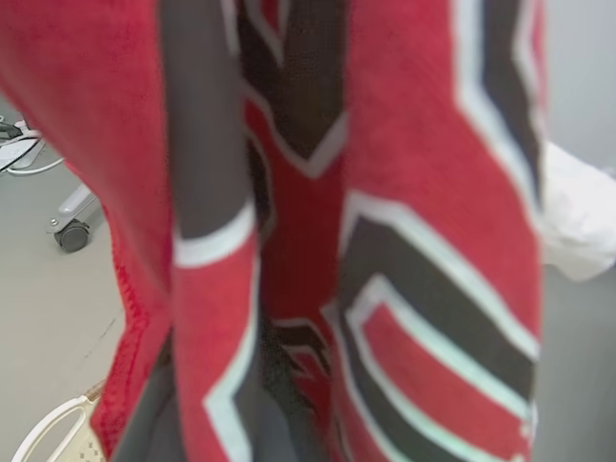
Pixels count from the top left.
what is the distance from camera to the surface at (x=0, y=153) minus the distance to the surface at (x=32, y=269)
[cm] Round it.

Around 33 centimetres deeper.

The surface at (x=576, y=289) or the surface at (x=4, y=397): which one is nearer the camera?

The surface at (x=4, y=397) is closer.

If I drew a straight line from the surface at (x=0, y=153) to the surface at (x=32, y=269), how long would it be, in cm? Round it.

Roughly 53 centimetres in a straight line.

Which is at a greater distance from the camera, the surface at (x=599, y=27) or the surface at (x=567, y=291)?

The surface at (x=567, y=291) is the more distant one.

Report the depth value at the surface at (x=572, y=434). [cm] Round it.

That's 56 centimetres.

